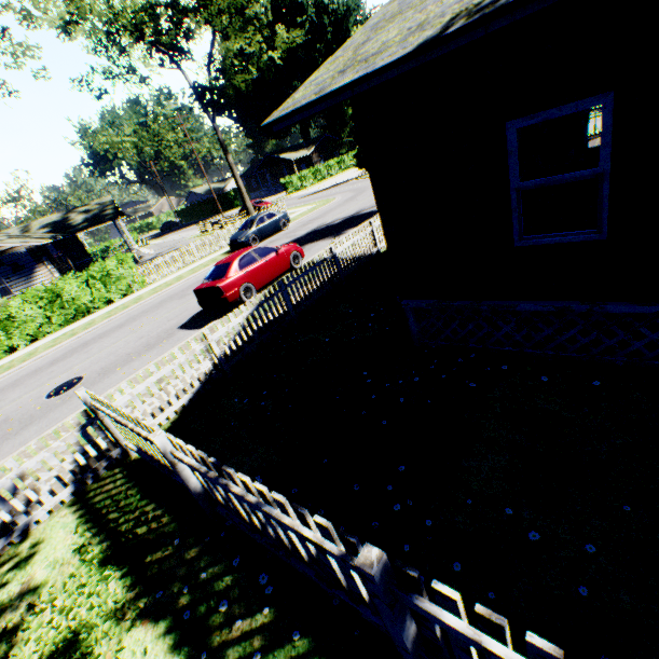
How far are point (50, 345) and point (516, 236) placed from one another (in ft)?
64.4

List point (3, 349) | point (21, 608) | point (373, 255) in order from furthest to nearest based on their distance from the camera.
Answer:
point (3, 349)
point (373, 255)
point (21, 608)

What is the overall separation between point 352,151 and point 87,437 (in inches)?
2803

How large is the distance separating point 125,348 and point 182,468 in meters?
10.1

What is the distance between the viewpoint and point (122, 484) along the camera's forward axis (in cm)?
619

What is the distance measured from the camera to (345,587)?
10.3 ft

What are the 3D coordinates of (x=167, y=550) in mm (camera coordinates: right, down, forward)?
(-2184, 2986, 4699)

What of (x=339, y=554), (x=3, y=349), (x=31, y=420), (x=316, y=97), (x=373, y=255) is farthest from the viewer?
(x=3, y=349)

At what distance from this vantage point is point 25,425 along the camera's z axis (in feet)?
31.9

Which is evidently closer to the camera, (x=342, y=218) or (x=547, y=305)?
(x=547, y=305)

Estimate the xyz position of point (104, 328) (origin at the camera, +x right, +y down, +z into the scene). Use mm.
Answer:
(-10667, -56, 16533)

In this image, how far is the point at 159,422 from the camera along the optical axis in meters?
7.23

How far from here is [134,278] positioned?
21.6 m

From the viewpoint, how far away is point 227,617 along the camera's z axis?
373 cm

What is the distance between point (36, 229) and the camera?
1322 inches

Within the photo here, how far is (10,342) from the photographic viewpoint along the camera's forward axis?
17.5 m

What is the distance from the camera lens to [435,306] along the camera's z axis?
6105mm

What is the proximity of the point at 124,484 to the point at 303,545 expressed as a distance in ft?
15.1

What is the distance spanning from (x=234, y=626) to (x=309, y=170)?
57.6 meters

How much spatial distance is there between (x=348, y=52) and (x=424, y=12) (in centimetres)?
127

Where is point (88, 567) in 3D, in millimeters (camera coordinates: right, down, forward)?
(-3319, 3290, 4820)

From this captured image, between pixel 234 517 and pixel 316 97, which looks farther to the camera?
pixel 234 517

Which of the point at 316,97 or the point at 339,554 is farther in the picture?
the point at 316,97
